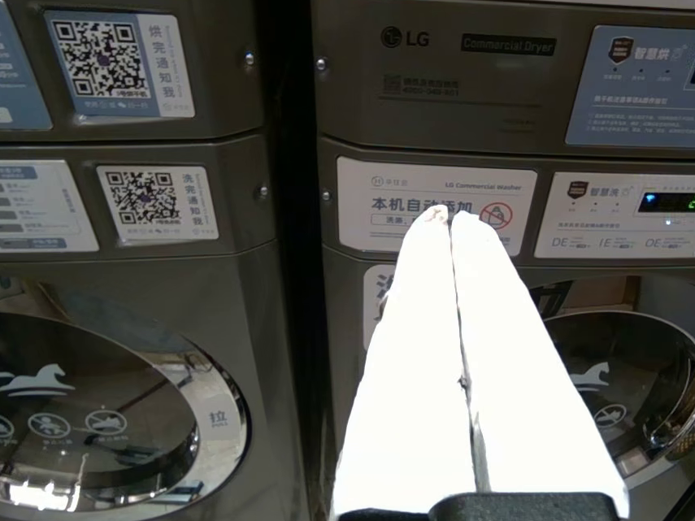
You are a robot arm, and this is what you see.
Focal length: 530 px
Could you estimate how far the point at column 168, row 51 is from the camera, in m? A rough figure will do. 0.45 m.
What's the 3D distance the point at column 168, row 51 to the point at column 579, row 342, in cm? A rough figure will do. 57 cm.
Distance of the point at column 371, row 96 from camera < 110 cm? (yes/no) Yes.
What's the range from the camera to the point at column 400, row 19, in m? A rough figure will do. 0.42 m.
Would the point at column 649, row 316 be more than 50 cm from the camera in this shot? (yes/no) Yes.
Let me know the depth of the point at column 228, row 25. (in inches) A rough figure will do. 18 in.
